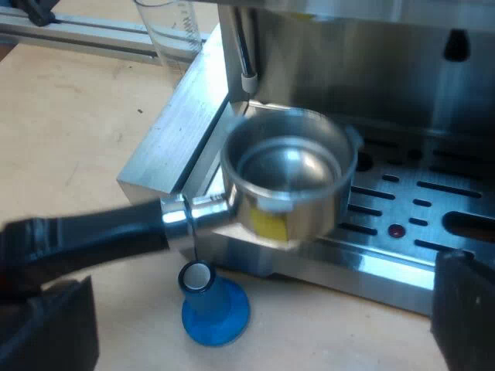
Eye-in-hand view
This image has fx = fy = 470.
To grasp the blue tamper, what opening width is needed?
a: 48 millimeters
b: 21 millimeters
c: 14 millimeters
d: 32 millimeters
a: 48 millimeters
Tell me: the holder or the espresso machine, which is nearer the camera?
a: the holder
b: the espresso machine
a: the holder
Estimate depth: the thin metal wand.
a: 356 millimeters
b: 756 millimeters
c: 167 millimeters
a: 356 millimeters
